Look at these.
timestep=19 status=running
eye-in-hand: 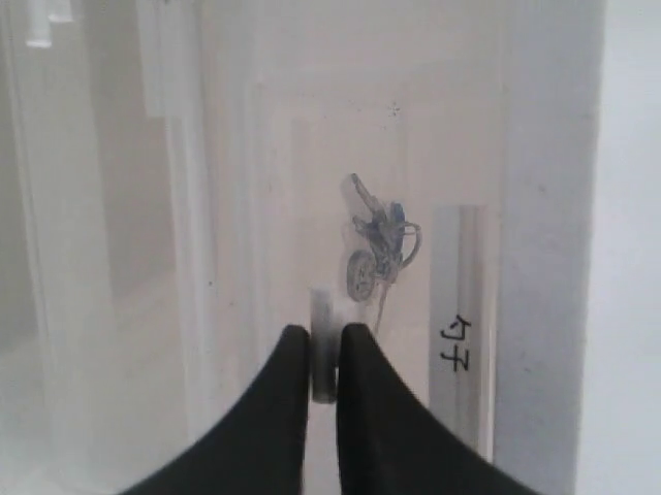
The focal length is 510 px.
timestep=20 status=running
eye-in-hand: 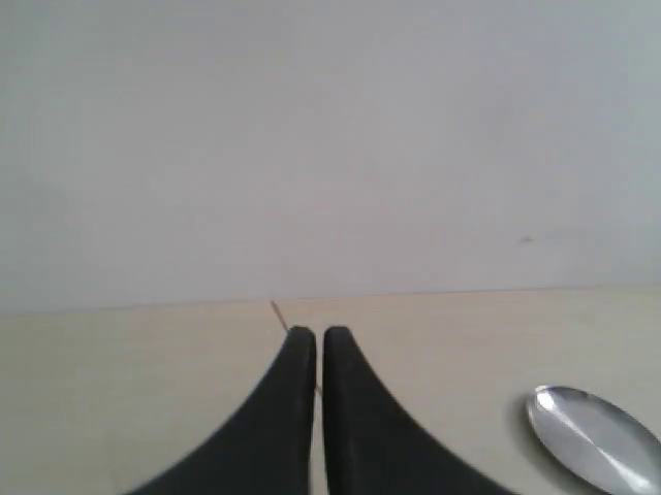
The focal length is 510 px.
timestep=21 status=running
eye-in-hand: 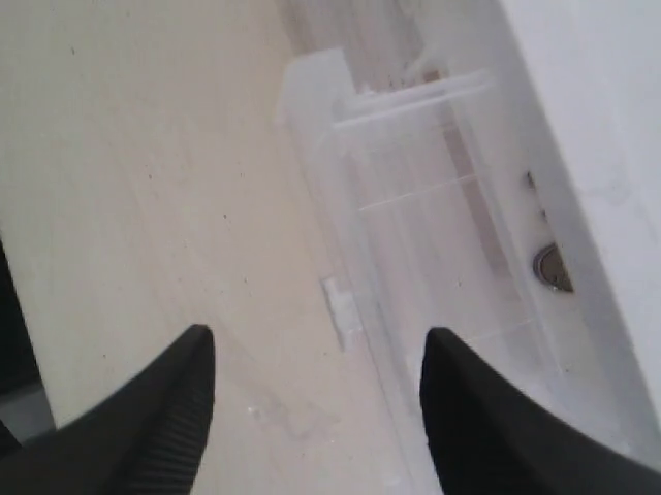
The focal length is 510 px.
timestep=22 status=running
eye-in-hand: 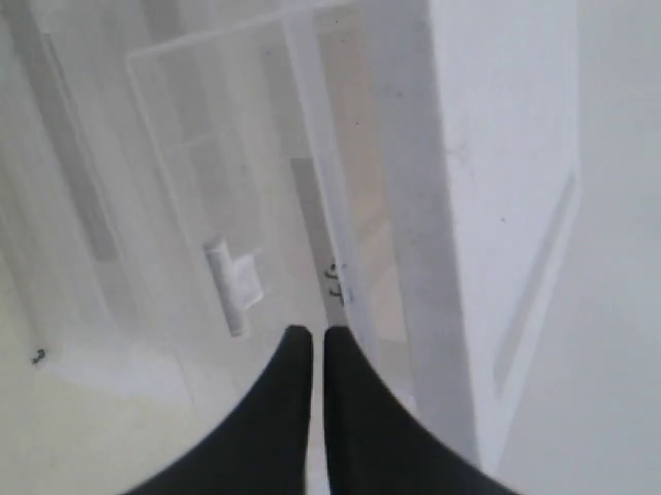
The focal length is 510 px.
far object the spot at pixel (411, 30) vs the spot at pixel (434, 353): the spot at pixel (434, 353)
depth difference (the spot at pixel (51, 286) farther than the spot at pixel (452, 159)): 150 millimetres
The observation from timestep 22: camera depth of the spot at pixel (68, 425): 292 millimetres
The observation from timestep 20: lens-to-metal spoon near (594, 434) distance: 681 millimetres
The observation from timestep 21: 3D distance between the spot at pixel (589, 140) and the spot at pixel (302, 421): 279 millimetres
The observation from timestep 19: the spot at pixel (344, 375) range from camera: 93 millimetres
